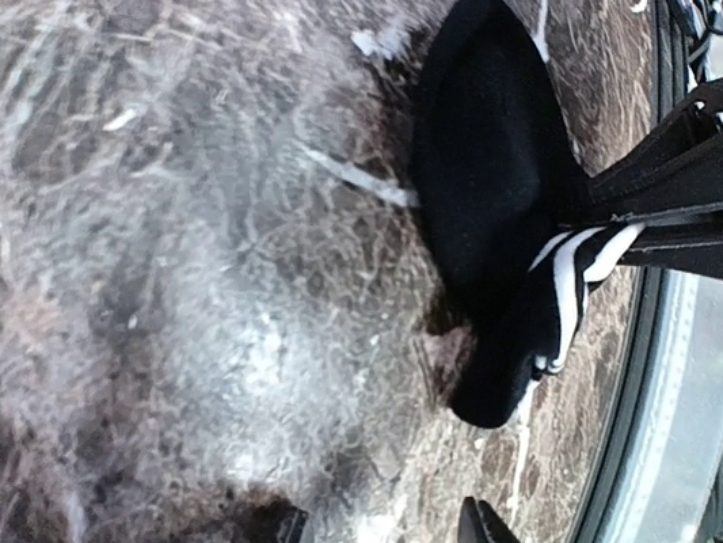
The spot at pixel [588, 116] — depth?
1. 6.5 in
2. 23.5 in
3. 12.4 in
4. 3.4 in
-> 1. 6.5 in
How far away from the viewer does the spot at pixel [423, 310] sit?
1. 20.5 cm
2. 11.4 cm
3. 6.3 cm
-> 2. 11.4 cm
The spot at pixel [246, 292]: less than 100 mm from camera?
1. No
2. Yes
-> 2. Yes
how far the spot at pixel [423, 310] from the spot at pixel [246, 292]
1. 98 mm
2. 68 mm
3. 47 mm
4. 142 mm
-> 3. 47 mm
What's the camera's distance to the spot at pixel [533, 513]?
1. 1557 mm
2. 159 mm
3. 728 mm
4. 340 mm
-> 2. 159 mm
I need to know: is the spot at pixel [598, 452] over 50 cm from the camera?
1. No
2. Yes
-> 1. No
